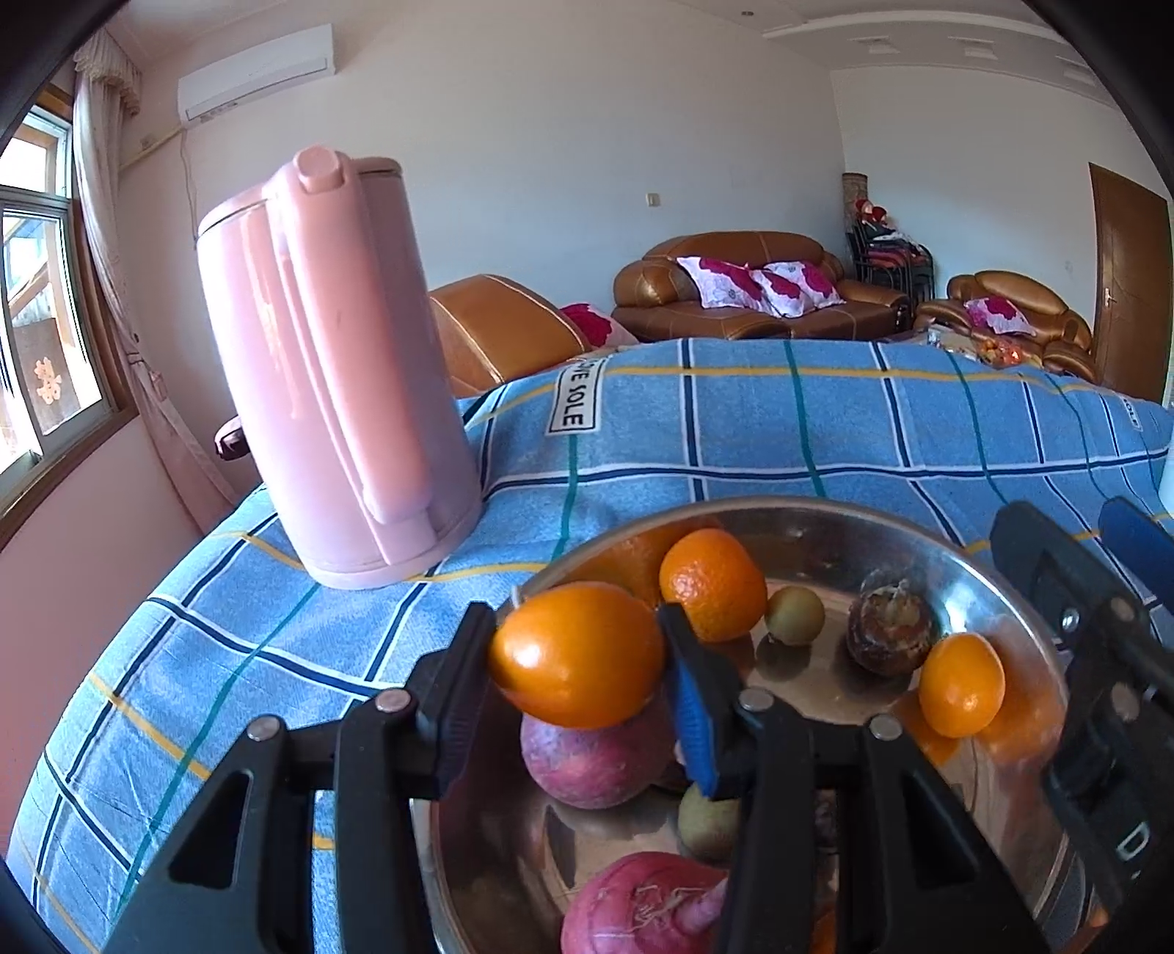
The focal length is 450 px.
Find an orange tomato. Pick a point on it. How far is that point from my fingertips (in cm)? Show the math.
Where the fingertips would meet: at (573, 619), depth ≈ 13.1 cm
Orange tomato: at (577, 657), depth ≈ 8.8 cm
Ahead = object depth - fingertip depth = 8.8 - 13.1 = -4.3 cm
Right of the fingertips ≈ 0.1 cm
Down from the fingertips ≈ -0.3 cm
Straight-line distance = sqrt(ahead^2 + right^2 + down^2) = sqrt((-4.3)^2 + 0.1^2 + (-0.3)^2) = 4.3 cm
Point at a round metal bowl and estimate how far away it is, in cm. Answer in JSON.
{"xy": [507, 856], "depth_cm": 10.6}
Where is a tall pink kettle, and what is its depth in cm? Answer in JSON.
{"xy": [315, 296], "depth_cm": 11.6}
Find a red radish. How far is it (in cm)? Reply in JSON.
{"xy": [580, 766], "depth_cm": 9.9}
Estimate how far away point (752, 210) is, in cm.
257.7
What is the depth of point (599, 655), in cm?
8.9
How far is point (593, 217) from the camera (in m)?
2.172
